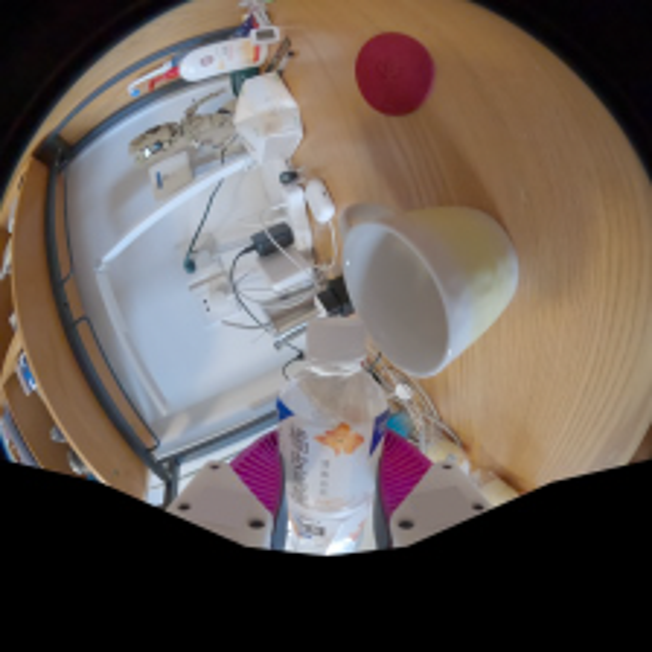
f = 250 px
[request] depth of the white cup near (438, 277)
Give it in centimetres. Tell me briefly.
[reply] 9.2 cm from the camera.
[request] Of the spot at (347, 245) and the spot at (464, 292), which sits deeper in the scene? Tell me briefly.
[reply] The spot at (347, 245), I'd say.
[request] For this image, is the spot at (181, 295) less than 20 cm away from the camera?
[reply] no
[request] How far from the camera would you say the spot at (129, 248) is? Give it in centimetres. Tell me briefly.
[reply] About 37.8 cm.
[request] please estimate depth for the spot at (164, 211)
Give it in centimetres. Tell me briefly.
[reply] 34.1 cm or so.
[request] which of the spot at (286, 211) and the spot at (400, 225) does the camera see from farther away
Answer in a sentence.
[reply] The spot at (286, 211), it's more distant.
